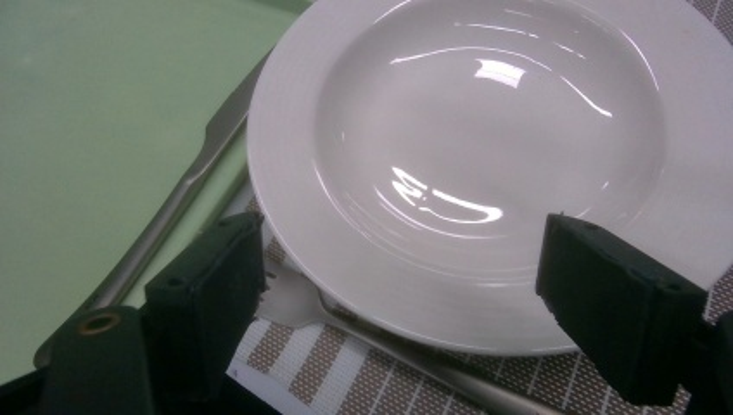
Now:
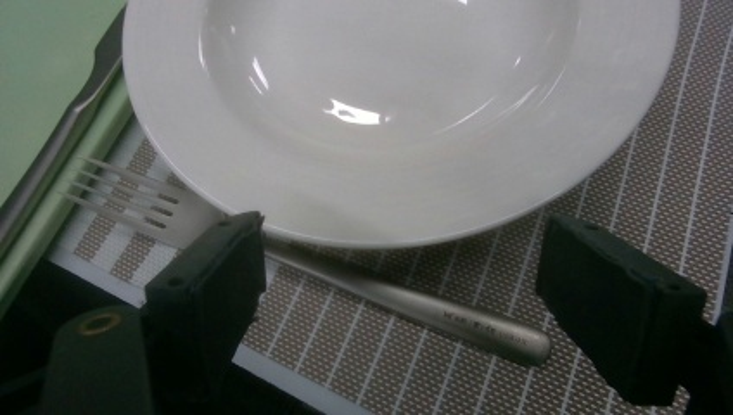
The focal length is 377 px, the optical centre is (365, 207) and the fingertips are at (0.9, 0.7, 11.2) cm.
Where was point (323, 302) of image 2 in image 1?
[414, 390]
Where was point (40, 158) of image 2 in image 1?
[152, 225]
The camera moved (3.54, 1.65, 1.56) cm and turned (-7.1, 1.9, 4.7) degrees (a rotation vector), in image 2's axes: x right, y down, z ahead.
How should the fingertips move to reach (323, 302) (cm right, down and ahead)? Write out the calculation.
In image 1: (414, 390)
Lens distortion: small
With the camera's turn undone = (414, 390) rotated by (7.1, -1.9, -4.7) degrees = (411, 331)
Disparity in x = 411 - 323 = 88 px
Pixels from centre = 411 - 365 = 46 px
Depth = (focal length × move right - pixels from centre × move ahead) / disparity = (377 × 3.54 - 46 × 1.56) / 88 = (1334.58 - 71.76) / 88 = 1262.82 / 88 = 14.4 cm
Right of the camera = (x - centre x) × depth / focal length = (323 - 365) × 14.4 / 377 = -1.6 cm
Down from the camera = (y - centre y) × depth / focal length = (302 - 207) × 14.4 / 377 = 3.6 cm
From the fingertips = (right, down, depth) - fingertips = (-1.6, 3.6, 14.4) - (0.9, 0.7, 11.2) = (-2.5, 2.9, 3.2) cm
Would the fingertips close on that exact spot? no
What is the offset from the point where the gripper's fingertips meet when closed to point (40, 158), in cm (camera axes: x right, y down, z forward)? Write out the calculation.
In image 1: (152, 225)
Lens distortion: small
With the camera's turn undone = (152, 225) rotated by (7.1, -1.9, -4.7) degrees = (136, 196)
Disparity in x = 136 - 40 = 96 px
Pixels from centre = 136 - 365 = -229 px
Depth = (focal length × move right - pixels from centre × move ahead) / disparity = (377 × 3.54 - (-229) × 1.56) / 96 = (1334.58 - (-357.24)) / 96 = 1691.82 / 96 = 17.6 cm
Right of the camera = (x - centre x) × depth / focal length = (40 - 365) × 17.6 / 377 = -15.2 cm
Down from the camera = (y - centre y) × depth / focal length = (158 - 207) × 17.6 / 377 = -2.3 cm
From the fingertips = (right, down, depth) - fingertips = (-15.2, -2.3, 17.6) - (0.9, 0.7, 11.2) = (-16.1, -3.0, 6.4) cm
Would the fingertips close on that exact spot? no
